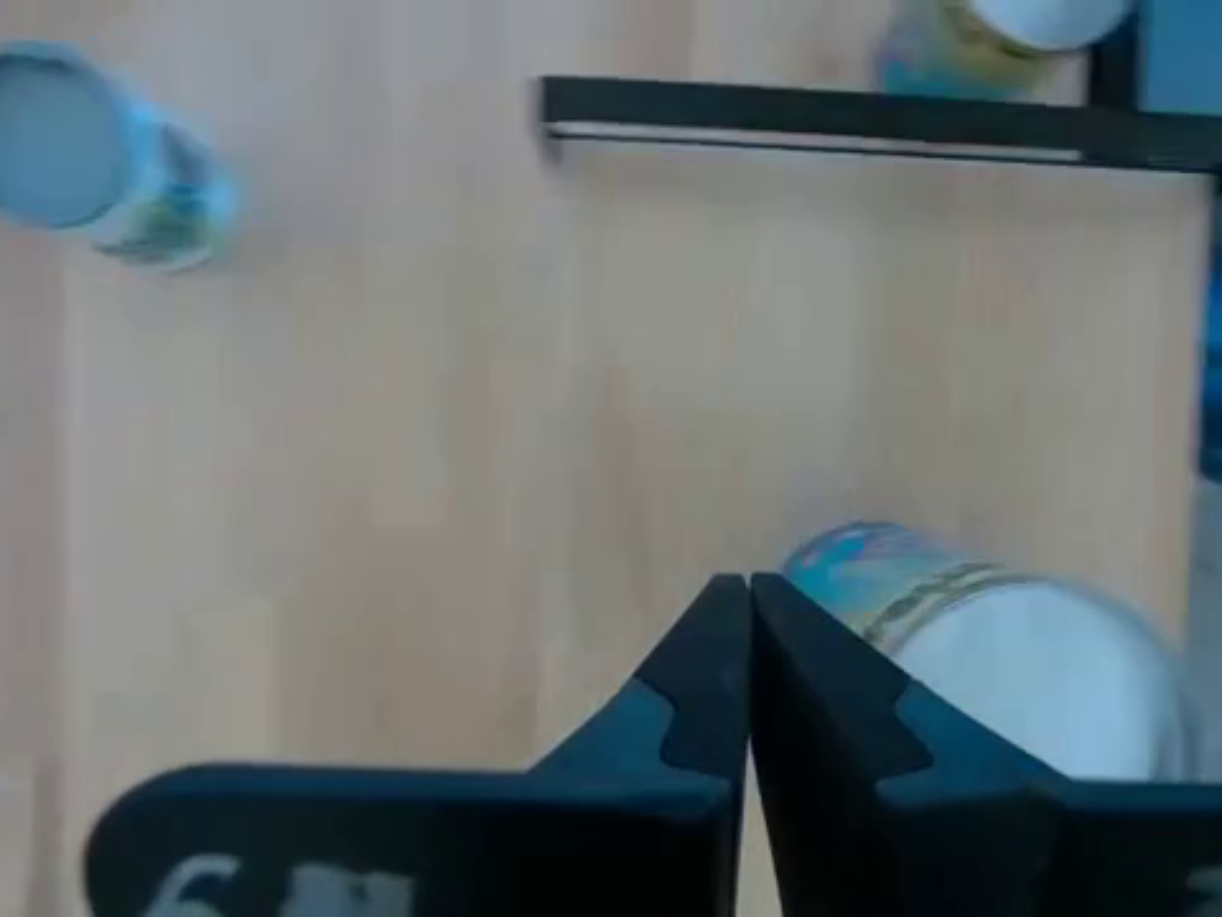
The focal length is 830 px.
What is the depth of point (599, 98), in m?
0.204
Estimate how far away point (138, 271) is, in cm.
37.2
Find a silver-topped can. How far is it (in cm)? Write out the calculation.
Pixel: (67, 156)
Edge pixels: (59, 229), (121, 89)
Size in the image = sqrt((121 - 59)**2 + (229 - 89)**2) = 153 px
Physical size ~ 5.5 cm
Distance = focal length * physical size / size in the image = 830 * 5.5 / 153 = 29.8 cm
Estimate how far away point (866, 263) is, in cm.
24.2
